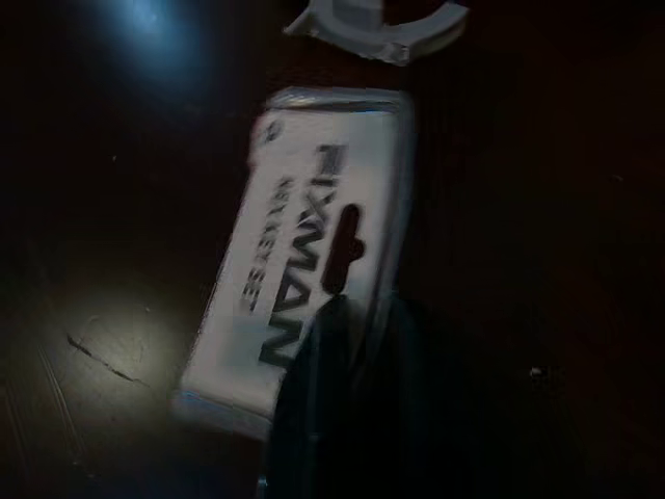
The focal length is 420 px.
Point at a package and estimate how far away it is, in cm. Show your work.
Pixel: (330, 150)
Endpoints: (231, 238), (391, 286)
Size in pixels = √((391 - 231)² + (286 - 238)²) = 167 px
Actual size ≈ 5.0 cm
Depth = focal length · actual size / size in pixels = 420 · 5.0 / 167 = 12.6 cm
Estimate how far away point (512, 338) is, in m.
0.114
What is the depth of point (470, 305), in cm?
12.0
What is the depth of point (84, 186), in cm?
15.5
